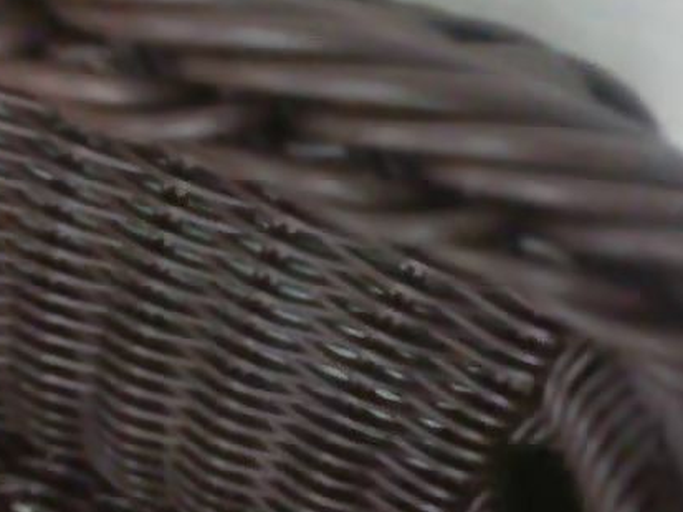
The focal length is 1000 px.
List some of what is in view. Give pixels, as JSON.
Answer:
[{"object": "woven wall", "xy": [207, 326]}]

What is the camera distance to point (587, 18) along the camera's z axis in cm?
16.2

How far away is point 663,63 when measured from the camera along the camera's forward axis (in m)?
0.162

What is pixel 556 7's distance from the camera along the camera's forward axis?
0.534 ft

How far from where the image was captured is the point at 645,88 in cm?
16.4
